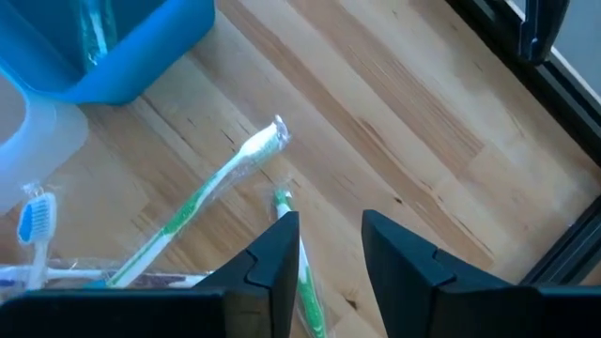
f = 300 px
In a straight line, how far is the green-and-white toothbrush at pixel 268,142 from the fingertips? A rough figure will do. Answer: Approx. 14 centimeters
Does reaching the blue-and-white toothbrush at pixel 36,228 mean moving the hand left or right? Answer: Left
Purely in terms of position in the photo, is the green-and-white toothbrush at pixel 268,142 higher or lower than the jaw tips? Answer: Higher
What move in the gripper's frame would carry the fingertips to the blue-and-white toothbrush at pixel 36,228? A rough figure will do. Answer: Left 21 centimeters, down 6 centimeters and forward 9 centimeters
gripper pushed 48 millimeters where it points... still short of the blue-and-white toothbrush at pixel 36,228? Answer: Yes
